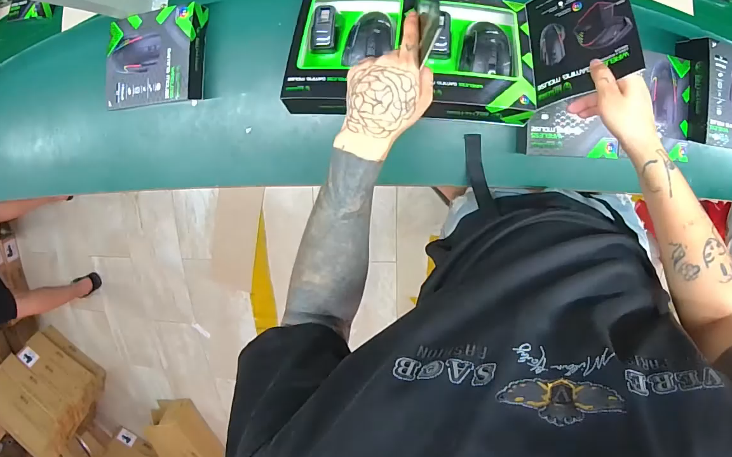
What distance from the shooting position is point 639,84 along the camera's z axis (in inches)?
12.17

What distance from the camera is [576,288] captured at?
0.304 m

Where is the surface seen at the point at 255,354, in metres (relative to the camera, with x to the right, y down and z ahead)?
(-0.115, 0.124, 0.369)

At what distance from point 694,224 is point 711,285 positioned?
2.62 inches

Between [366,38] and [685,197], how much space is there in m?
0.430

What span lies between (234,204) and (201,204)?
13.6 cm

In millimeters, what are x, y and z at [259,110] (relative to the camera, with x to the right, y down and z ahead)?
(-172, -183, 580)

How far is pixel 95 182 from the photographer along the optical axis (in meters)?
0.604

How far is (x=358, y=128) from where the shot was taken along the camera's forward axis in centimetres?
38.2

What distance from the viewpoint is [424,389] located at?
23.6cm

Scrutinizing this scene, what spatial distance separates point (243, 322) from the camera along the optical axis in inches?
58.65

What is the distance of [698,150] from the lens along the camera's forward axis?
521mm

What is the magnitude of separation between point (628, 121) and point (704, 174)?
17.66 inches

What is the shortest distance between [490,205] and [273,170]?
0.329 metres

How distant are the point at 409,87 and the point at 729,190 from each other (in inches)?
29.28

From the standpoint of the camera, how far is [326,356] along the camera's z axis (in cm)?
32.7

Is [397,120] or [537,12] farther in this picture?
[537,12]

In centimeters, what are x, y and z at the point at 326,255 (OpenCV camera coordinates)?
(-4.1, 2.7, 39.9)

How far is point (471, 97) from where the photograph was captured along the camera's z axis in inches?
17.30
